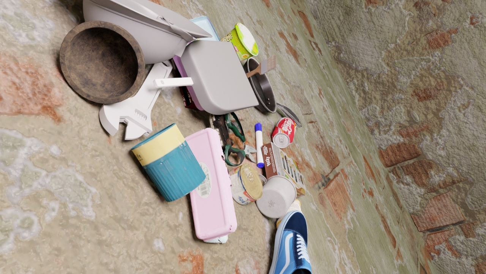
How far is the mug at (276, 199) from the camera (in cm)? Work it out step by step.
Opposite edges: (287, 179), (264, 215)
Actual span ≈ 10.3 cm
Apparent span = √((287 - 264)² + (215 - 179)²) = 43 px
Focal length ≈ 350 px
Depth = focal length × actual span / apparent span = 350 × 10.3 / 43 = 83.8 cm
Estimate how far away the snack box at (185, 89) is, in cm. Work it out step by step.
Opposite edges: (170, 60), (194, 110)
Actual span ≈ 12.5 cm
Apparent span = √((194 - 170)² + (110 - 60)²) = 55 px
Depth = focal length × actual span / apparent span = 350 × 12.5 / 55 = 79.5 cm
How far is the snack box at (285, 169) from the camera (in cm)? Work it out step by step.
Opposite edges: (263, 145), (304, 195)
Actual span ≈ 17.9 cm
Apparent span = √((304 - 263)² + (195 - 145)²) = 65 px
Depth = focal length × actual span / apparent span = 350 × 17.9 / 65 = 96.4 cm
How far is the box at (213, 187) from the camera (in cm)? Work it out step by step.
Opposite edges: (201, 129), (218, 243)
Actual span ≈ 21.6 cm
Apparent span = √((218 - 201)² + (243 - 129)²) = 115 px
Depth = focal length × actual span / apparent span = 350 × 21.6 / 115 = 65.7 cm
